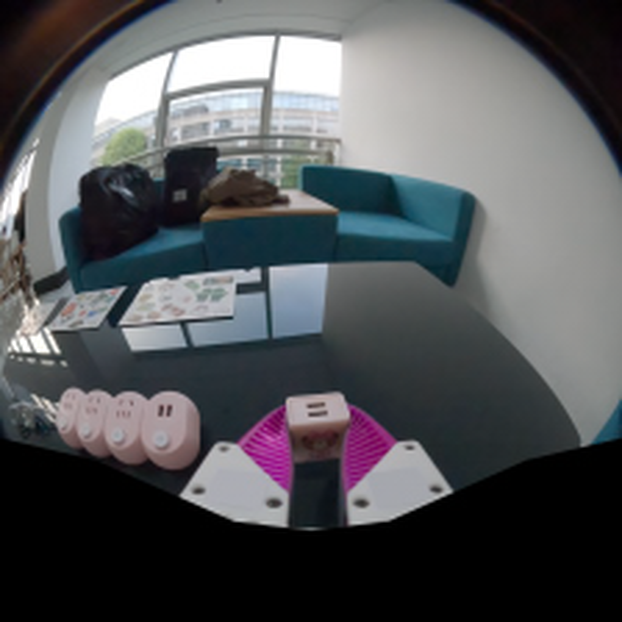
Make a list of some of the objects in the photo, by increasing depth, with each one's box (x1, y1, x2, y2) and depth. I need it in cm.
- pink power socket: [142, 392, 200, 469], 15.2 cm
- sticker sheet: [119, 272, 236, 325], 39.1 cm
- teal sofa: [58, 208, 208, 292], 70.4 cm
- brown jacket: [200, 167, 289, 208], 75.2 cm
- black backpack: [161, 147, 219, 228], 94.3 cm
- teal sofa: [300, 164, 475, 286], 128.8 cm

